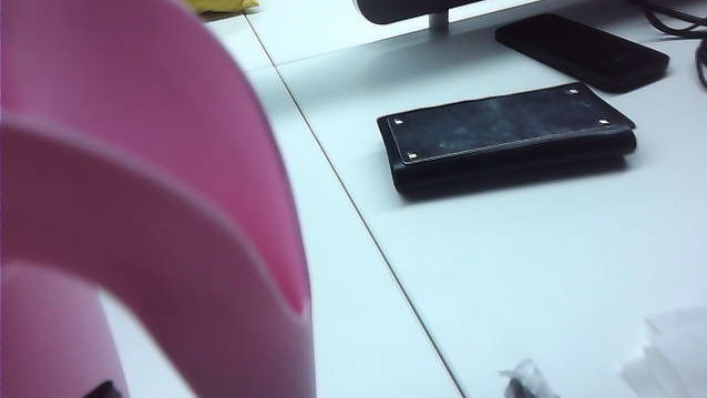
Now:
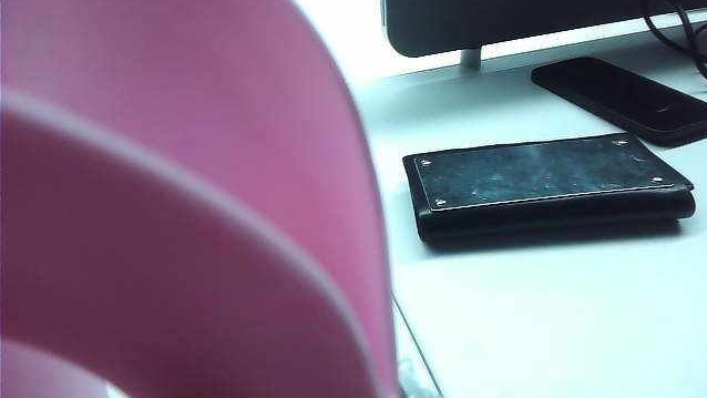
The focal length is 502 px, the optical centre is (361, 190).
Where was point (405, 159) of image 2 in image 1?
[379, 120]
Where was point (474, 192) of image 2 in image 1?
[442, 144]
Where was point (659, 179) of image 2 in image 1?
[605, 121]
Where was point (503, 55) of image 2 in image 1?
[470, 17]
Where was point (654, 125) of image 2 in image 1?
[604, 74]
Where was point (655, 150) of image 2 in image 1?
[604, 96]
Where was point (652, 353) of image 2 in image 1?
[594, 267]
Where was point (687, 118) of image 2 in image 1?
[634, 64]
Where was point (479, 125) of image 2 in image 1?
[447, 85]
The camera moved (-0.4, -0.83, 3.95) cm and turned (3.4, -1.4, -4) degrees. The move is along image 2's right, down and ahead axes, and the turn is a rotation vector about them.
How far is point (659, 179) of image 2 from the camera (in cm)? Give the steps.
In image 1: (605, 121)
Lens distortion: small
Without the rotation = (605, 121) rotated by (-3.4, 1.4, 4) degrees = (622, 168)
Shift in x = 622 - 659 = -37 px
Pixels from centre = 622 - 361 = 261 px
Depth = (focal length * move right - pixels from centre * move ahead) / shift = (502 * (-0.4) - 261 * 3.95) / (-37) = (-200.8 - 1030.95) / (-37) = -1231.75 / (-37) = 33.3 cm
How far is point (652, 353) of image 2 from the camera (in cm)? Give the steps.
In image 1: (594, 267)
Lens distortion: small
Without the rotation = (594, 267) rotated by (-3.4, 1.4, 4) degrees = (605, 316)
Shift in x = 605 - 652 = -47 px
Pixels from centre = 605 - 361 = 244 px
Depth = (focal length * move right - pixels from centre * move ahead) / shift = (502 * (-0.4) - 244 * 3.95) / (-47) = (-200.8 - 963.8) / (-47) = -1164.6 / (-47) = 24.8 cm
